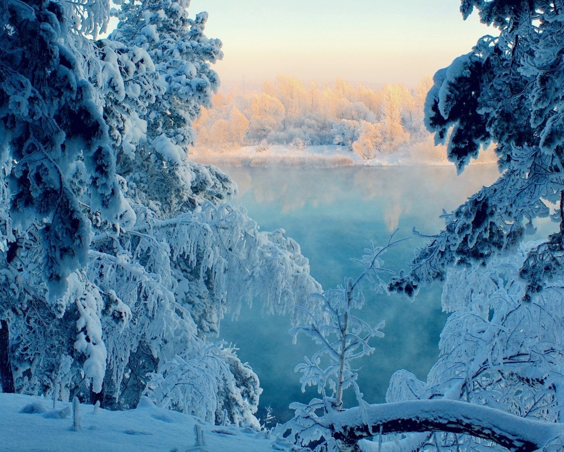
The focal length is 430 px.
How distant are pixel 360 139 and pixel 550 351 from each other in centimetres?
5450

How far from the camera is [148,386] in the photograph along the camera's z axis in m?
6.55

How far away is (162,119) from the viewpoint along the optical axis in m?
10.0

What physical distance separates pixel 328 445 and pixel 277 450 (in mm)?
745

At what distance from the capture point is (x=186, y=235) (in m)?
7.99

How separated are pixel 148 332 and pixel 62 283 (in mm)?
4955

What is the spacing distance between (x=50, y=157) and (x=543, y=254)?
162 inches

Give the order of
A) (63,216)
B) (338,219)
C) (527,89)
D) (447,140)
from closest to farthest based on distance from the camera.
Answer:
(63,216)
(527,89)
(447,140)
(338,219)

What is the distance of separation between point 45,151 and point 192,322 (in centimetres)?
547

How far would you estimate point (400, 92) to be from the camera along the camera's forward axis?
65188 mm

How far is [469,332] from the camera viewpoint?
5.64 metres

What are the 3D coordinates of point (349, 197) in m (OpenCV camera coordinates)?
(5.68, -2.40, 36.44)

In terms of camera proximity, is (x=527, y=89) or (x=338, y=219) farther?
(x=338, y=219)

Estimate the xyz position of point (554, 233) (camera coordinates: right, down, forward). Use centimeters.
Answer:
(255, 7, 404)

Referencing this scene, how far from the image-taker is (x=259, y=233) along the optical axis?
27.7 ft

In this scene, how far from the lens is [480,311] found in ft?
24.5

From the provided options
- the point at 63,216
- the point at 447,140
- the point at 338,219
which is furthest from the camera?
the point at 338,219

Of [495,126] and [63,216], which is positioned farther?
[495,126]

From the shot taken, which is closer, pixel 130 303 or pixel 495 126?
pixel 495 126

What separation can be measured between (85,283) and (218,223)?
3.18 m

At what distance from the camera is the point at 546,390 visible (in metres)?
4.61

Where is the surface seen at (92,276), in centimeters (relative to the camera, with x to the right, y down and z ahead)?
(-300, 81, 683)

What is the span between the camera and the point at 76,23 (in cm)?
368
